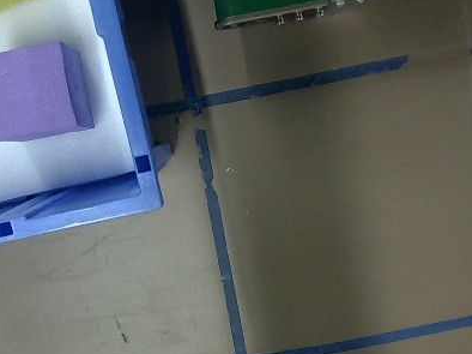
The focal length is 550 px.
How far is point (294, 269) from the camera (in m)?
0.49
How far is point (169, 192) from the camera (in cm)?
48.6
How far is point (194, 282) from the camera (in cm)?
49.9
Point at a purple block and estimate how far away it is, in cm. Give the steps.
Pixel: (34, 87)
Opposite edges: (26, 48), (43, 137)
Apparent span = sqrt((43 - 26)^2 + (137 - 48)^2) = 91 px
Physical span ≈ 6.4 cm
Depth = focal length * physical span / apparent span = 550 * 6.4 / 91 = 38.7 cm
